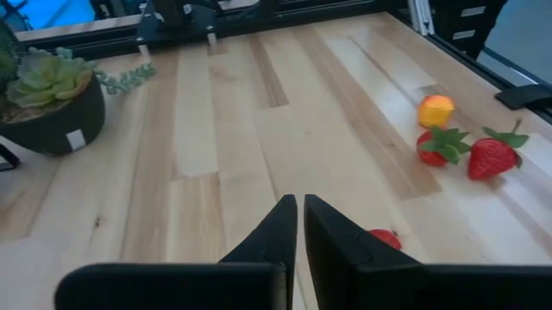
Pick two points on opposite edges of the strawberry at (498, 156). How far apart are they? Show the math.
Actual size ~ 3.5 cm
Endpoints: (492, 129), (502, 172)
Apparent size = sqrt((502 - 492)**2 + (172 - 129)**2) = 44 px
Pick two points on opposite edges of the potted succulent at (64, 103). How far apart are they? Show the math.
Actual size ~ 9.7 cm
Endpoints: (53, 154), (75, 59)
Apparent size = sqrt((75 - 53)**2 + (154 - 59)**2) = 98 px
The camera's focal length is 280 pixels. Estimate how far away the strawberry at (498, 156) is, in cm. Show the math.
Depth = focal length * actual size / apparent size = 280 * 3.5 / 44 = 22.3 cm
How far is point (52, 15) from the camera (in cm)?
285.0
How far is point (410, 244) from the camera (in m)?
0.194
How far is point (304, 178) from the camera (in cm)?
24.2
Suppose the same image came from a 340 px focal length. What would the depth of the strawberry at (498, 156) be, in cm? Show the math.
Depth = focal length * actual size / apparent size = 340 * 3.5 / 44 = 27.0 cm
